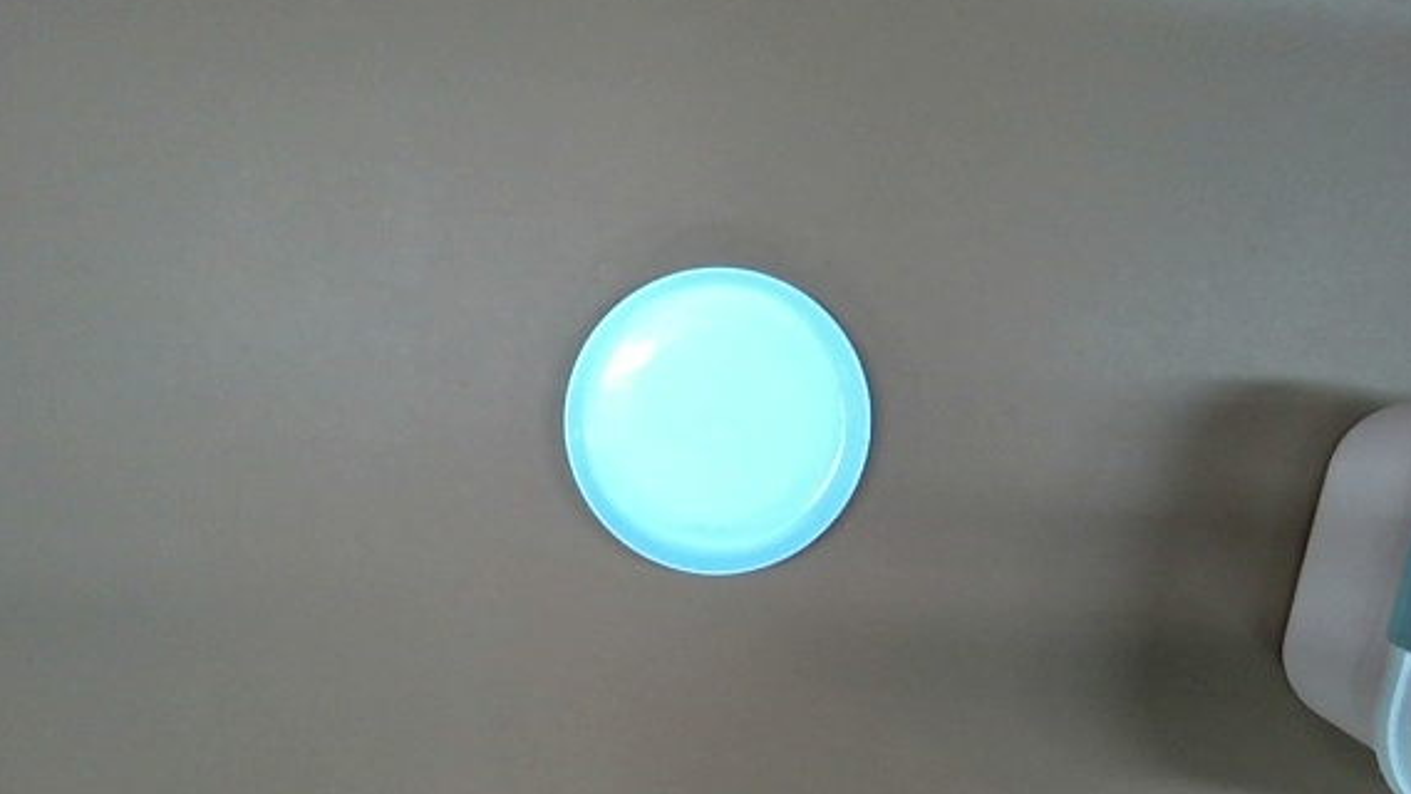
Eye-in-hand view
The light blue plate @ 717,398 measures 18.5 cm across.
